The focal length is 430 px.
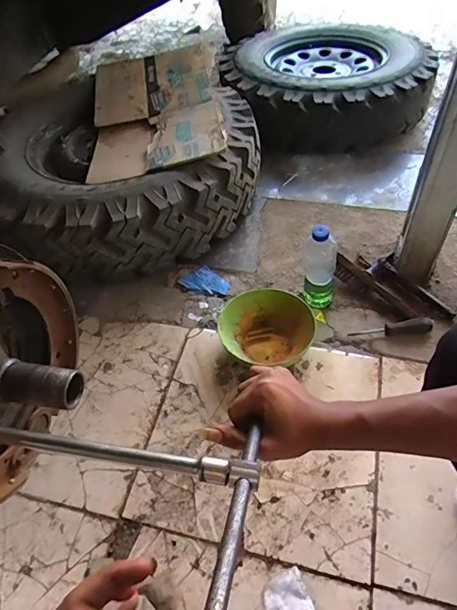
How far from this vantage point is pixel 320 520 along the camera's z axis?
67.8 cm

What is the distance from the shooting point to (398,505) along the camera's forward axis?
678 millimetres

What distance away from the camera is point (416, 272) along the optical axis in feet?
3.070

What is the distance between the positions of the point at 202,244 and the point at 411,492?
0.668 meters

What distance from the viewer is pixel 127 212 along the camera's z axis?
891mm

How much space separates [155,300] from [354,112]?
2.547 ft

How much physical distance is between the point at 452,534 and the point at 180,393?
50.5cm

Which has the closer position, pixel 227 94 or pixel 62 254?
pixel 62 254

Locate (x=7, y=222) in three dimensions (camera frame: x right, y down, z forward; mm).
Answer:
(-465, -172, 894)

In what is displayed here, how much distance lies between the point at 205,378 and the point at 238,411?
43.0cm

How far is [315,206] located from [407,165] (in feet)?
1.040

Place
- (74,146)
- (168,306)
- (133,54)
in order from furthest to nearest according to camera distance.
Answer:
(133,54)
(74,146)
(168,306)

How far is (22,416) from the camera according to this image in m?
0.498

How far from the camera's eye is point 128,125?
3.729ft

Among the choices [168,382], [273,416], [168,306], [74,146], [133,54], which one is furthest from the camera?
[133,54]

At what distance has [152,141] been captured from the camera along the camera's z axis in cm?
105.2

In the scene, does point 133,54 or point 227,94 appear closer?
point 227,94

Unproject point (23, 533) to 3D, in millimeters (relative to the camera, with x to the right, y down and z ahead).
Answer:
(-338, 377, 704)

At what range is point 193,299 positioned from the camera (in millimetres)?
1001

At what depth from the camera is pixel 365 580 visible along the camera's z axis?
2.039 feet

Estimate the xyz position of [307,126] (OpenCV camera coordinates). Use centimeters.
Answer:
(23.0, -51.7, 123.5)

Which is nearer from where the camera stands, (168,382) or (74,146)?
(168,382)

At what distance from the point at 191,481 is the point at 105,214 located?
552 mm
